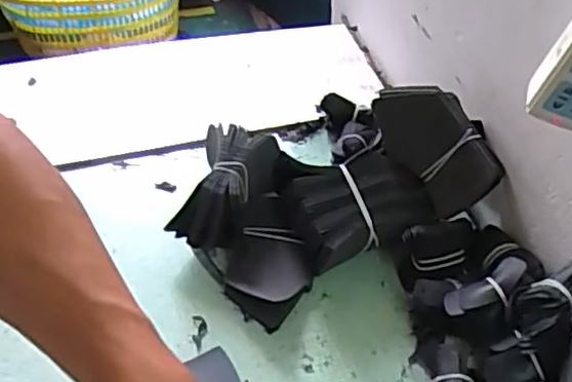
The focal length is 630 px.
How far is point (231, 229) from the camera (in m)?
0.61
